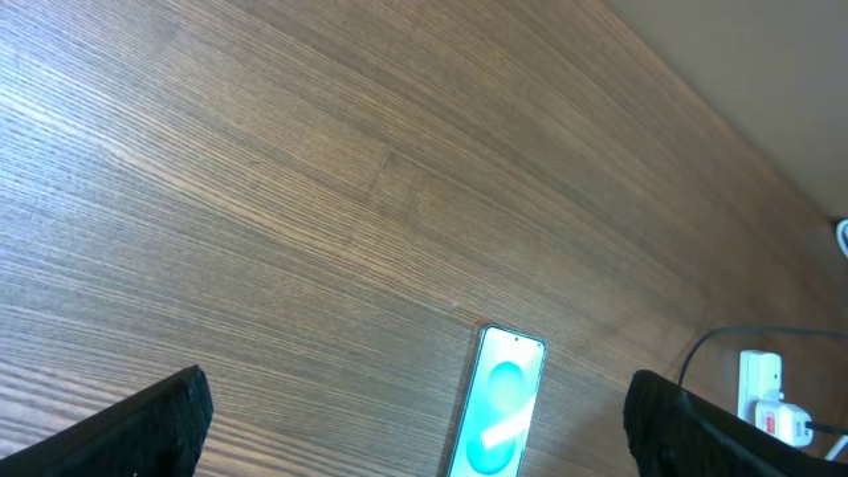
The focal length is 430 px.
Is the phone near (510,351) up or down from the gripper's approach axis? To aim directly at the phone near (510,351), the end effector must shift, in its own frame, down.
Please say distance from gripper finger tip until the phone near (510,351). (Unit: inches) The straight-line distance between the gripper tips and the phone is 11.6 in.
